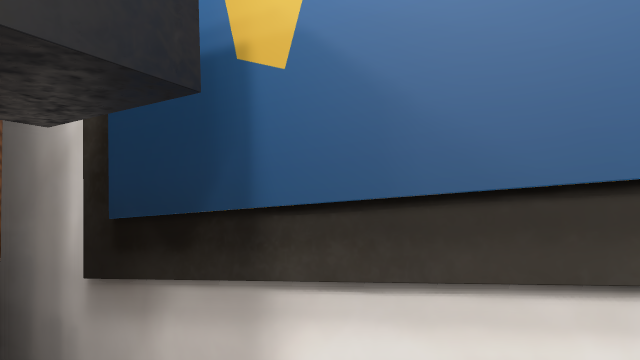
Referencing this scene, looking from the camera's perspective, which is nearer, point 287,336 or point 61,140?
point 287,336

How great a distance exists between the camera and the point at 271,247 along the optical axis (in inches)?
41.43

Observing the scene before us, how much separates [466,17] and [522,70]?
14.8 centimetres

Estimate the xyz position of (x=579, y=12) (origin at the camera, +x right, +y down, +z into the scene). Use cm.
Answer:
(43.7, -28.2, 76.7)

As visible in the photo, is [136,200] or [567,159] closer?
[567,159]

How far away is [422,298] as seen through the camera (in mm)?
916

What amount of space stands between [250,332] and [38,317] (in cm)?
84.5

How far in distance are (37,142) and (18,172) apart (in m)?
0.142

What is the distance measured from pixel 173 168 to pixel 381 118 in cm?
56.9

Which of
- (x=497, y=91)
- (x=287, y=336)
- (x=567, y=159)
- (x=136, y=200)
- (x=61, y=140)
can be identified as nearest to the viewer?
(x=567, y=159)

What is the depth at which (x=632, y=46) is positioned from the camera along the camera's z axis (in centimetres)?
72.9

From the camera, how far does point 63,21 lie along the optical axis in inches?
26.05

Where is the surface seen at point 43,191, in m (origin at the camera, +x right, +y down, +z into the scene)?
(-0.919, 0.038, 1.512)

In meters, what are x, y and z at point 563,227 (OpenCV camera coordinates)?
(0.419, 0.082, 0.783)

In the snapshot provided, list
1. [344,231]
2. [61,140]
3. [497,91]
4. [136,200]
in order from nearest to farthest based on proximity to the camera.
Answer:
[497,91] < [344,231] < [136,200] < [61,140]

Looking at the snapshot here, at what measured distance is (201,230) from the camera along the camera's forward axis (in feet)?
3.778

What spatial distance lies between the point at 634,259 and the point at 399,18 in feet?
1.962

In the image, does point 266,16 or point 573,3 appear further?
point 266,16

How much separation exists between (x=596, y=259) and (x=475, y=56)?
1.340 ft

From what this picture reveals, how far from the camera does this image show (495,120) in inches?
32.19

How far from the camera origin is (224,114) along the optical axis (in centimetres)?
110.4

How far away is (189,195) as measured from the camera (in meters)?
1.140

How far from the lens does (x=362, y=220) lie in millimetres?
953
